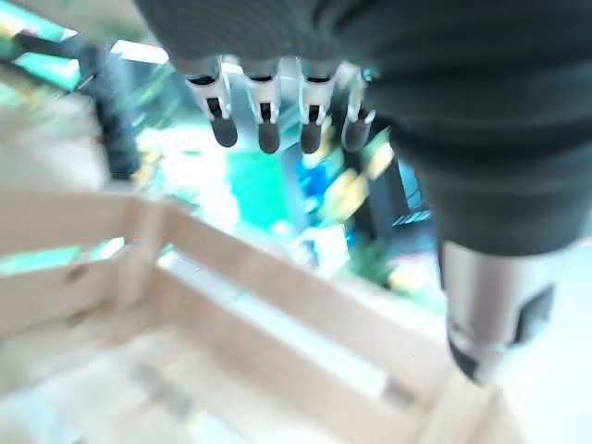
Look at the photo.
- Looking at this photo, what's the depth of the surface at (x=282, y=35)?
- 6.6 centimeters.
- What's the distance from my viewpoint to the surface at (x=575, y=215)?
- 7.3 centimeters.
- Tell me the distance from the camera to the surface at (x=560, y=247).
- 8.0 centimeters.
